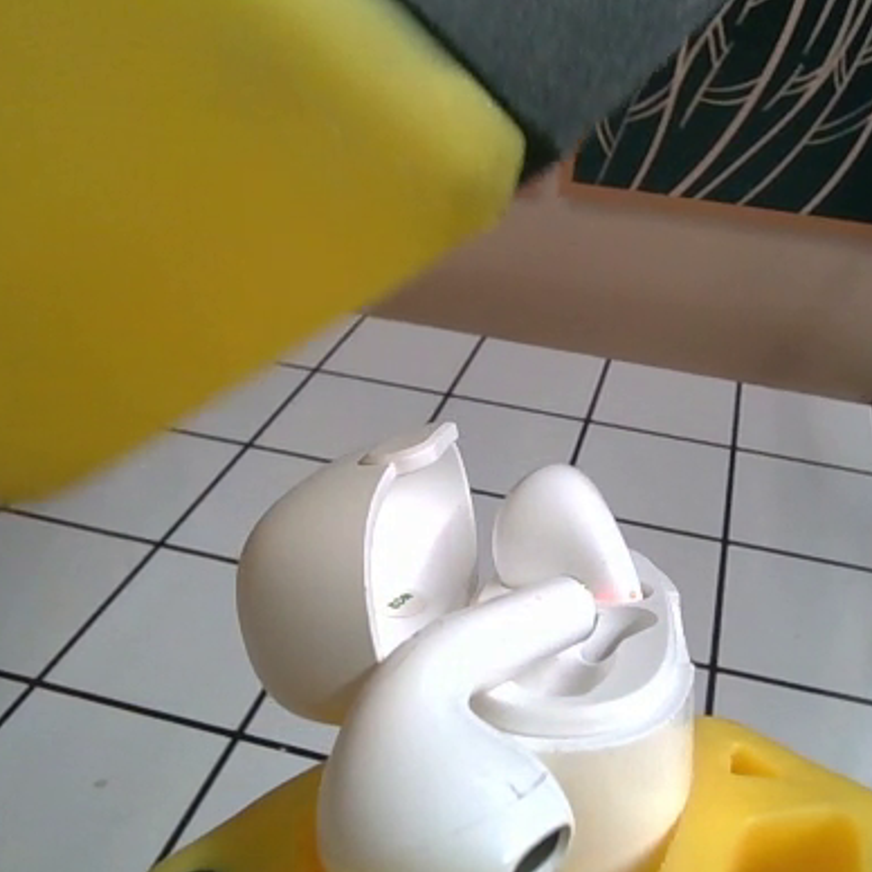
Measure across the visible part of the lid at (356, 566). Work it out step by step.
True size ~ 2.9 cm
Edges: (252, 663), (465, 466)
Size in pixels = sqrt((465 - 252)**2 + (663 - 466)**2) = 290 px
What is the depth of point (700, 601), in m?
0.474
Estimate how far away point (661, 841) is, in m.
0.069
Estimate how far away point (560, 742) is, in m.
0.064
